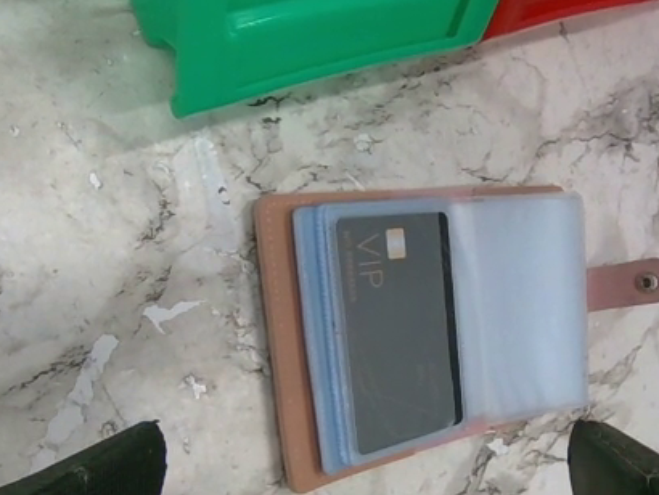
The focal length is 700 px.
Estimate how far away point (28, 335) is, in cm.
19.6
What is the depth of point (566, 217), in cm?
29.4
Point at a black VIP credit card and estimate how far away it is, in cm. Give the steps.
Position in the image: (391, 245)
Edges: (390, 216), (408, 438)
Span in pixels = sqrt((408 - 390)^2 + (438 - 216)^2) = 223 px
Real span ≈ 8.5 cm
Depth = focal length * real span / span in pixels = 700 * 8.5 / 223 = 26.7 cm
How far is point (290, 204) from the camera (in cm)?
23.8
